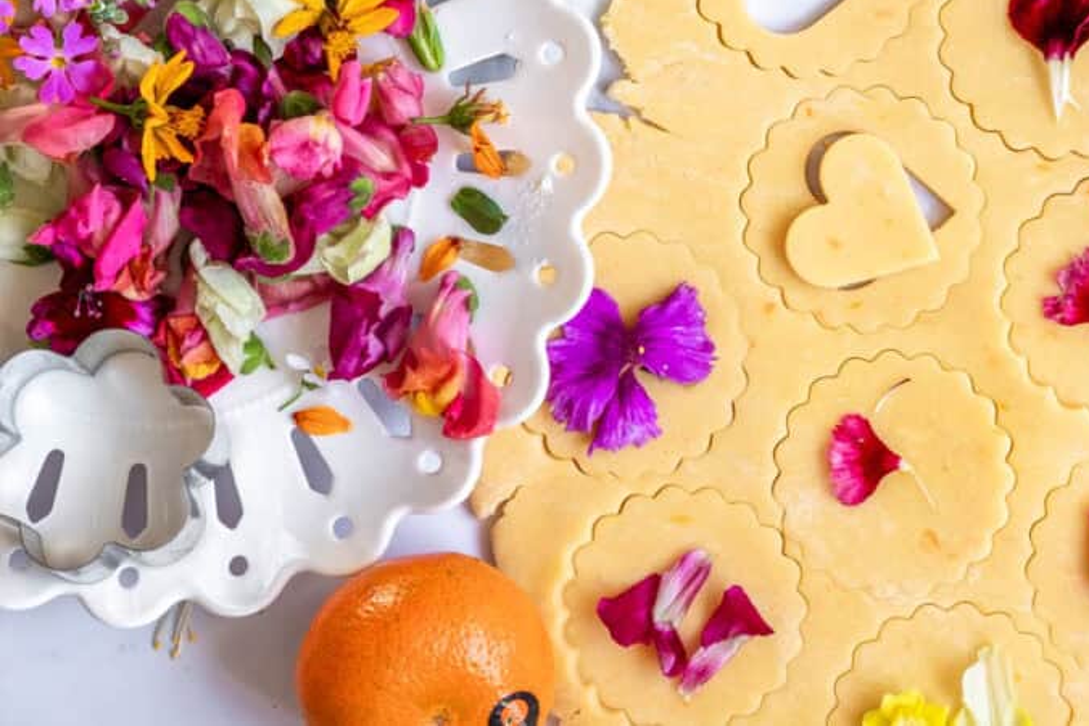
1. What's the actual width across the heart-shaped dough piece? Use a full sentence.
A grasp on the heart-shaped dough piece requires a jaw opening of about 0.038m.
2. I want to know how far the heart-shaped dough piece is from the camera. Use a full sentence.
The heart-shaped dough piece is at a depth of 0.538m.
